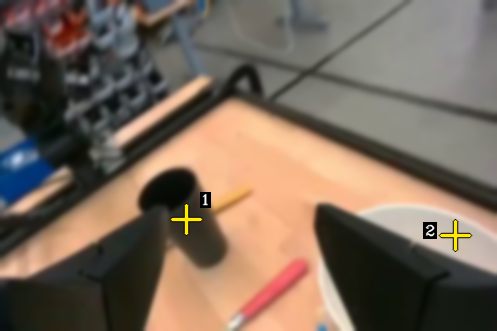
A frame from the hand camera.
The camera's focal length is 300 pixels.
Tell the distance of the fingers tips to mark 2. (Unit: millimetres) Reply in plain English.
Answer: Straight-line range from the fingertips to mark 2: 273 mm.
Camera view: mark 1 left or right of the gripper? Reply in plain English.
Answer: Relative to my fingers, mark 1 is on my left.
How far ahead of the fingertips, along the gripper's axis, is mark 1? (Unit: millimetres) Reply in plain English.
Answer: The forward distance from the fingertips along the gripper's axis to mark 1 is 198 mm.
